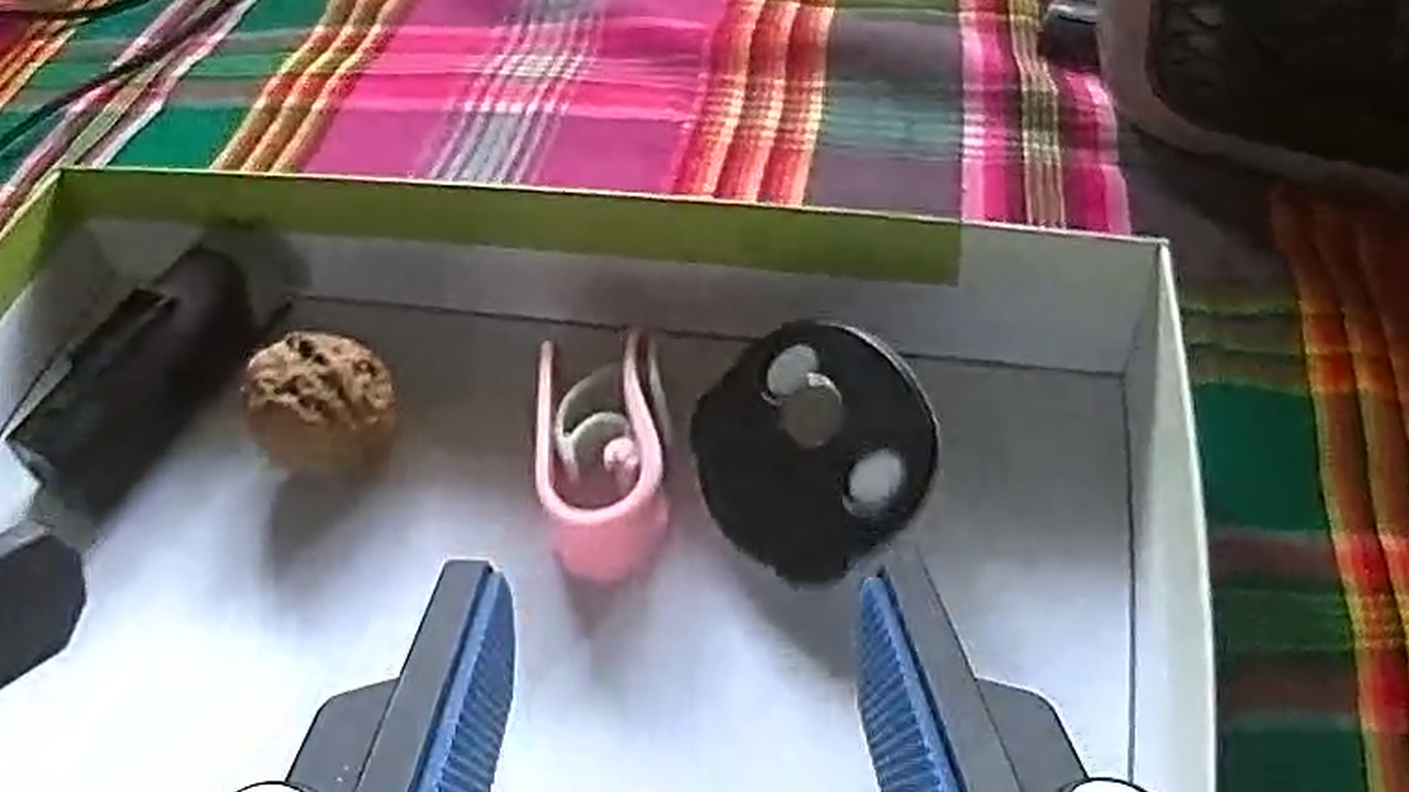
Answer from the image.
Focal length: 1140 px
Suppose wrapping paper unrolled sideways across the frame reached the black round disc first and the walnut second. Which edge, right or left, did it start at?
Answer:
right
To make space for a caption beside the walnut, away from the pink clip, should the image be padded on the right or left edge?
Answer:
left
Would light from a torch held at the pink clip have to travel right or left across the picture to reach the black round disc?
Answer:
right
